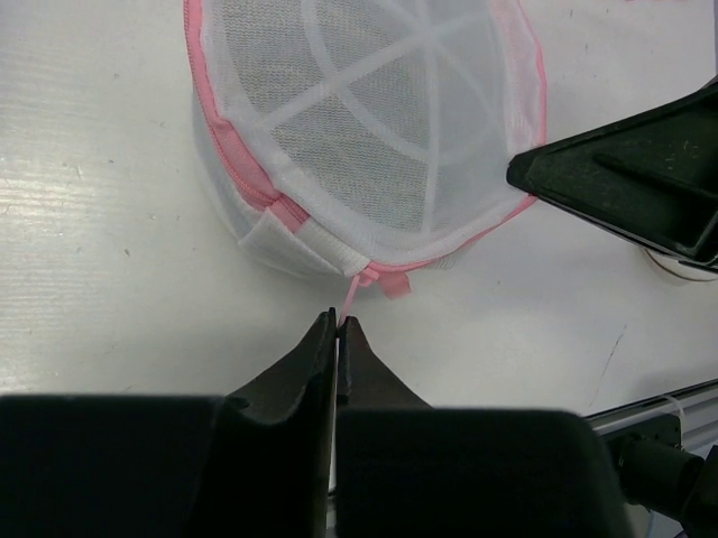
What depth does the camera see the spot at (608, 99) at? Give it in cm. 45.7 centimeters.
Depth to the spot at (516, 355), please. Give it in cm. 38.7 centimeters, roughly.
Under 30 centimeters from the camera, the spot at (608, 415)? No
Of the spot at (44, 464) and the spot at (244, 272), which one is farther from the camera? The spot at (244, 272) sits farther back.
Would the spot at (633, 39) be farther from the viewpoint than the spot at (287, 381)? Yes
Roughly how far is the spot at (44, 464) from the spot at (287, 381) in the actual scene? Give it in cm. Roughly 5.8 centimeters in a straight line.
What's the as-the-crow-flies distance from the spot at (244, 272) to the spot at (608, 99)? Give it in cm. Around 42.3 centimeters, point to point.
